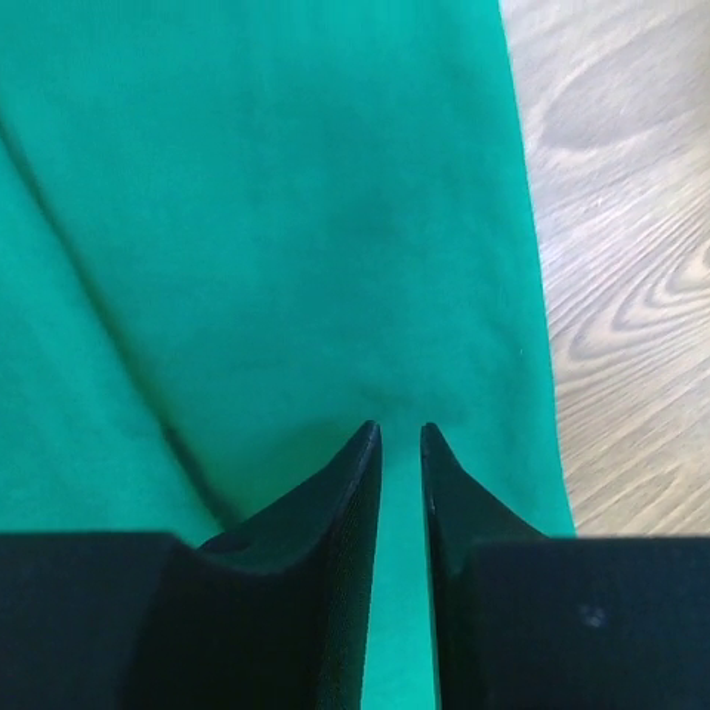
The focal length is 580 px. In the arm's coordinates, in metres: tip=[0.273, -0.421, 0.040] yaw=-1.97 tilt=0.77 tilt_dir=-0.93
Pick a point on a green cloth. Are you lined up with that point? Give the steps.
Green cloth: at (238, 225)
Going straight down, the gripper lands at: (365, 409)
Offset right in the picture ≈ -0.033 m
Offset up in the picture ≈ 0.052 m
Picture right, in the arm's axes = (cos(yaw), sin(yaw)) = (cos(-1.97), sin(-1.97)) = (-0.389, -0.921)
Picture up, in the arm's axes = (-sin(yaw), cos(yaw)) = (0.921, -0.389)
Move = offset right * picture right + offset up * picture up = -0.033 * (-0.389, -0.921) + 0.052 * (0.921, -0.389) = (0.061, 0.010) m
Goal = tip + move = (0.273, -0.421) + (0.061, 0.010) = (0.334, -0.411) m
Length of the move = sqrt(0.061^2 + 0.010^2) = 0.062 m
Lined up (within 0.02 m)? 0.062 >= 0.02, so no
